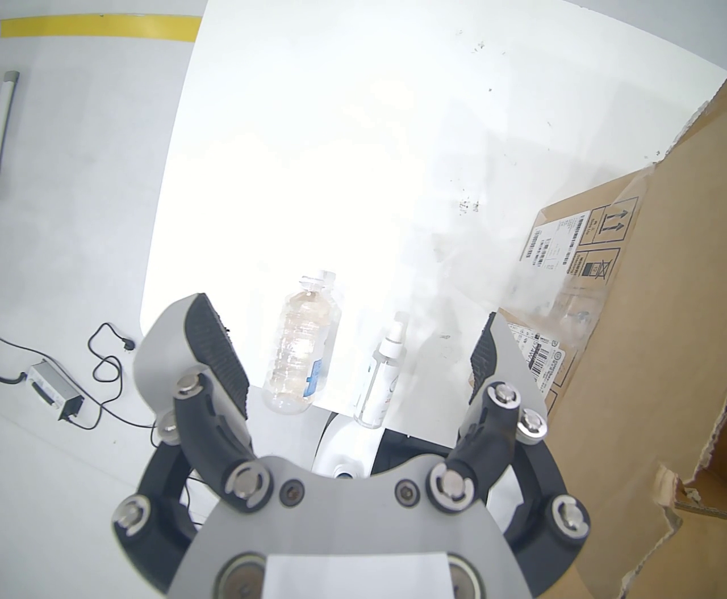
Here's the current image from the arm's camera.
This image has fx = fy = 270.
[INFO] point 117,112 distance from lens: 99 cm
[INFO] the small white spray bottle at 383,380 distance from lens: 33 cm
[INFO] point 118,273 distance from lens: 104 cm
[INFO] point 401,84 distance from lens: 32 cm
[INFO] point 552,35 distance from lens: 29 cm
[INFO] point 450,417 distance from lens: 37 cm
